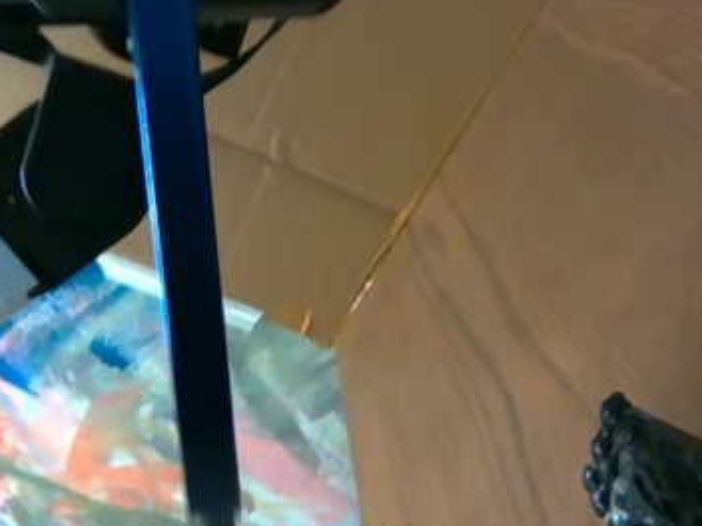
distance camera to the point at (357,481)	0.67 m
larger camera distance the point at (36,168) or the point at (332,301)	The point at (332,301)
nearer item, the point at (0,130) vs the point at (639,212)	The point at (0,130)
